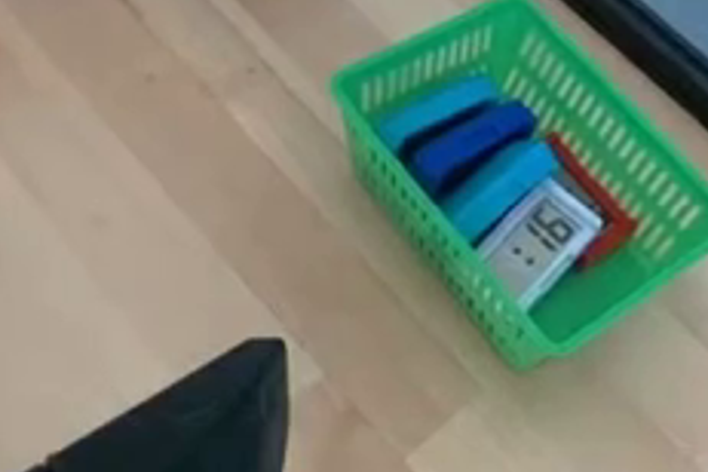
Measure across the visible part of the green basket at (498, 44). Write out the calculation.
Real span ≈ 15.5 cm
Edge pixels: (418, 37), (634, 304)
Apparent span = √((634 − 418)² + (304 − 37)²) = 343 px
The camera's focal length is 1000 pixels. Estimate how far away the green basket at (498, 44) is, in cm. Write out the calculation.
Distance from the camera = focal length × real span ÷ apparent span = 1000 × 15.5 ÷ 343 = 45.2 cm
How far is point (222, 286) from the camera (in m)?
0.42
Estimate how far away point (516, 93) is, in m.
0.49
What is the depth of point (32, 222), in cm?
42.1
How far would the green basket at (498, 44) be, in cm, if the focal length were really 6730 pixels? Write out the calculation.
Distance from the camera = focal length × real span ÷ apparent span = 6730 × 15.5 ÷ 343 = 304.1 cm
